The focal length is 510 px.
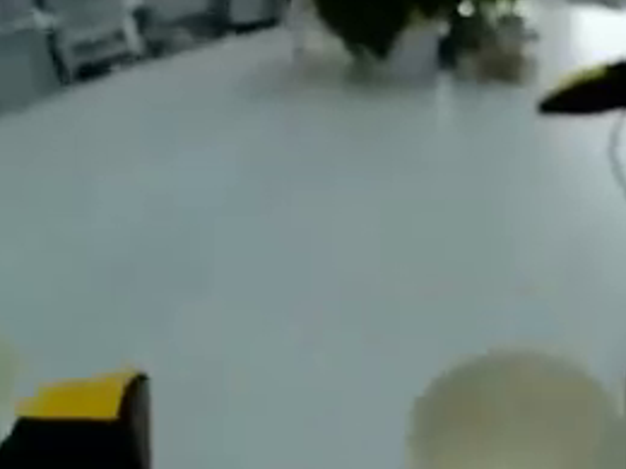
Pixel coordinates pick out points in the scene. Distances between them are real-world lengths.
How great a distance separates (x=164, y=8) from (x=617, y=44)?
2329 millimetres

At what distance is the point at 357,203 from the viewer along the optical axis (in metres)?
0.494

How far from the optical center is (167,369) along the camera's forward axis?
32.8 cm

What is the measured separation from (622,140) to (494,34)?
1.003 ft

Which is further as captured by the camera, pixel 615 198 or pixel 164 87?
pixel 164 87

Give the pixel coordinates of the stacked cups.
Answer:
(514, 467)

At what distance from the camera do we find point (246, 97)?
2.682 ft

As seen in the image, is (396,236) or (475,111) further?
(475,111)

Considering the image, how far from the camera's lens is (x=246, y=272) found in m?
0.414

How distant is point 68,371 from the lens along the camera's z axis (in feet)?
1.069

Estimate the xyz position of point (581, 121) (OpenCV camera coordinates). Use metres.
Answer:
(0.368, -0.149, 0.622)

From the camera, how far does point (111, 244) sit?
46.4cm

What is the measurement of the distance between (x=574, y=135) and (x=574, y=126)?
0.128 ft

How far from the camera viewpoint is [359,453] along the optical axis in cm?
26.3

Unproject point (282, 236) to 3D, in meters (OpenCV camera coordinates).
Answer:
(-0.027, 0.002, 0.455)

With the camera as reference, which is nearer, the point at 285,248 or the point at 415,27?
the point at 285,248

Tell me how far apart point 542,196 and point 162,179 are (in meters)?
0.416

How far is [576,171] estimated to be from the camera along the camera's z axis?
504 mm
